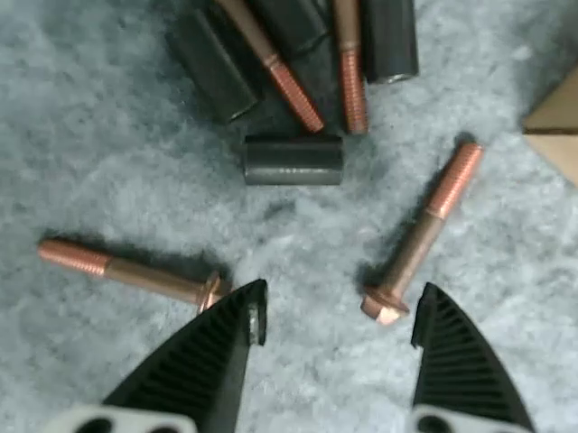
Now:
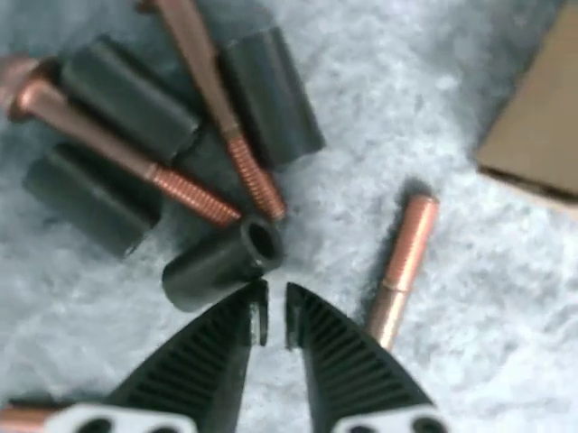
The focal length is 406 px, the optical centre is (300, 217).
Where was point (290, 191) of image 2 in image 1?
[373, 112]
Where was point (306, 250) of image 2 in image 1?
[371, 165]
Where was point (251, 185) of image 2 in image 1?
[347, 97]
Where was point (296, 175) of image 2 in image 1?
[382, 100]
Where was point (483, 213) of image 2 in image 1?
[517, 173]
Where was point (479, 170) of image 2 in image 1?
[524, 133]
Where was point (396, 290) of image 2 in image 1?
[437, 218]
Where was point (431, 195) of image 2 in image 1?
[482, 145]
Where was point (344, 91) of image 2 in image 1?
[440, 41]
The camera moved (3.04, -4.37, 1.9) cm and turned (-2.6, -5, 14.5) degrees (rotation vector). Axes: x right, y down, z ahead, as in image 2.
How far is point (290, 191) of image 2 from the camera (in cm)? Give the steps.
Same point in image 1: (373, 112)
Lens distortion: small
Without the rotation = (373, 112) rotated by (2.6, 5, -14.5) degrees = (379, 70)
Shift in y = 70 - 191 = -121 px
Pixels from centre = 70 - 217 = -147 px
Depth = (focal length * move down - pixels from centre * move ahead) / shift = (406 * (-4.37) - (-147) * 1.9) / (-121) = (-1774.22 - (-279.3)) / (-121) = -1494.92 / (-121) = 12.4 cm
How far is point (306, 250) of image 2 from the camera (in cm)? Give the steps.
Same point in image 1: (371, 165)
Lens distortion: small
Without the rotation = (371, 165) rotated by (2.6, 5, -14.5) degrees = (390, 124)
Shift in y = 124 - 250 = -126 px
Pixels from centre = 124 - 217 = -93 px
Depth = (focal length * move down - pixels from centre * move ahead) / shift = (406 * (-4.37) - (-93) * 1.9) / (-126) = (-1774.22 - (-176.7)) / (-126) = -1597.52 / (-126) = 12.7 cm
